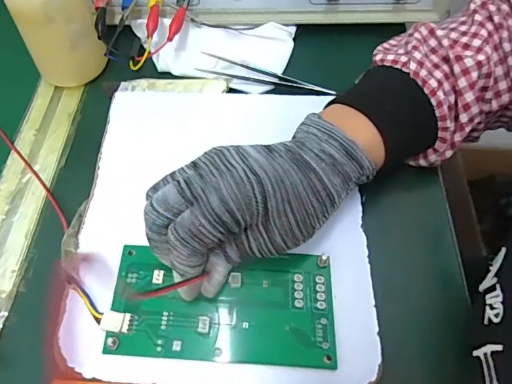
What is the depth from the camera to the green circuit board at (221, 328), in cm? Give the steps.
Opposite edges: (111, 301), (334, 316)
Physical size across the line of sight: about 13.6 cm
Apparent size = sqrt((334 - 111)^2 + (316 - 301)^2) = 224 px
Focal length: about 420 px
Distance from the camera = focal length * physical size / apparent size = 420 * 13.6 / 224 = 25.5 cm
